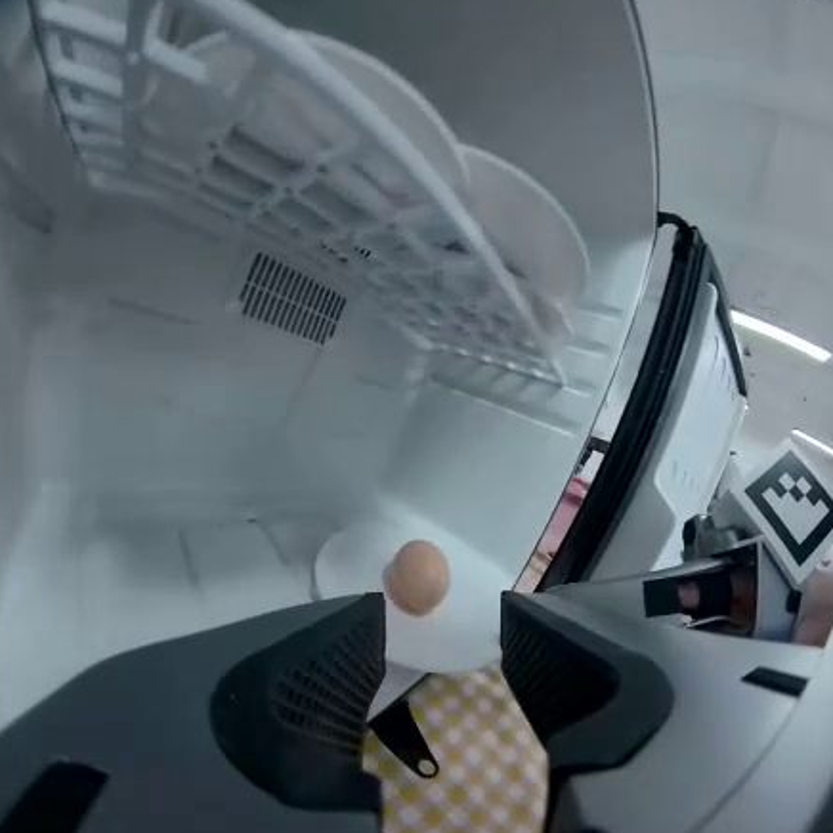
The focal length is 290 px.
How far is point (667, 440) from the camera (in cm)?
24.1
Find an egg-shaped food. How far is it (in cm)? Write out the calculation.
Position in the image: (417, 576)
Opposite edges: (393, 554), (442, 602)
Apparent span = √((442 − 393)² + (602 − 554)²) = 69 px
True span ≈ 4.8 cm
Distance = focal length × true span / apparent span = 290 × 4.8 / 69 = 20.2 cm
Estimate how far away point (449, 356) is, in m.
0.328
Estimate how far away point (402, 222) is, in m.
0.093
